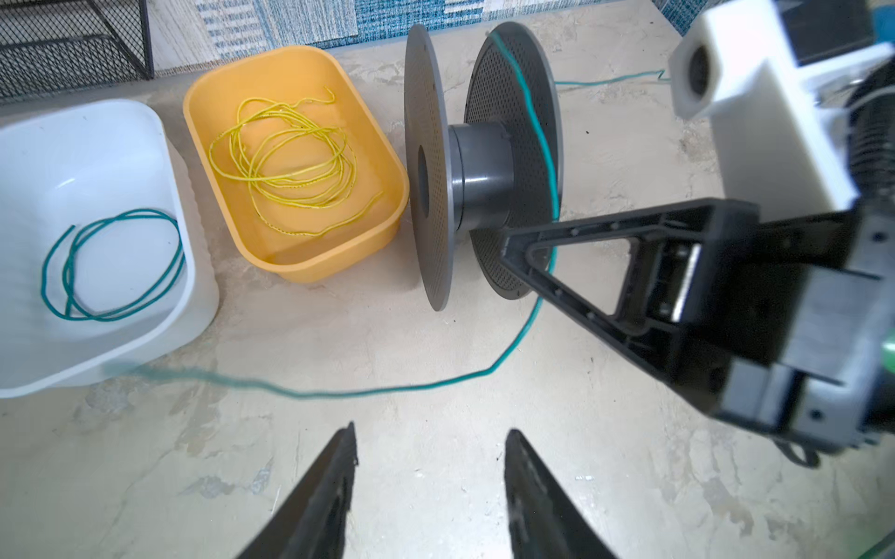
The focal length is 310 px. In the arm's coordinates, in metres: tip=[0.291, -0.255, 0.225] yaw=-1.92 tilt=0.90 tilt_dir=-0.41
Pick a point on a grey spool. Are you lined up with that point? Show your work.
Grey spool: pixel (477, 167)
Spot straight below the gripper: (410, 432)
Error right in the picture ≈ 0.040 m
Error up in the picture ≈ 0.157 m
Picture right, in the arm's axes = (cos(yaw), sin(yaw)) = (cos(-1.92), sin(-1.92)) = (-0.342, -0.940)
Picture up, in the arm's axes = (-sin(yaw), cos(yaw)) = (0.940, -0.342)
Move = error right × picture right + error up × picture up = 0.040 × (-0.342, -0.940) + 0.157 × (0.940, -0.342) = (0.134, -0.091) m
Goal = tip + move = (0.291, -0.255) + (0.134, -0.091) = (0.425, -0.346) m
Length of the move = √(0.134² + (-0.091)²) = 0.162 m
Lined up (within 0.02 m)? 0.162 ≥ 0.02, so no
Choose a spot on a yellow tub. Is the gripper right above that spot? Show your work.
Yellow tub: pixel (287, 74)
Spot straight below the gripper: (410, 432)
Error right in the picture ≈ -0.153 m
Error up in the picture ≈ 0.361 m
Picture right, in the arm's axes = (cos(yaw), sin(yaw)) = (cos(-1.92), sin(-1.92)) = (-0.342, -0.940)
Picture up, in the arm's axes = (-sin(yaw), cos(yaw)) = (0.940, -0.342)
Move = error right × picture right + error up × picture up = -0.153 × (-0.342, -0.940) + 0.361 × (0.940, -0.342) = (0.392, 0.020) m
Goal = tip + move = (0.291, -0.255) + (0.392, 0.020) = (0.683, -0.235) m
Length of the move = √(0.392² + 0.020²) = 0.393 m
Lined up (within 0.02 m)? 0.393 ≥ 0.02, so no
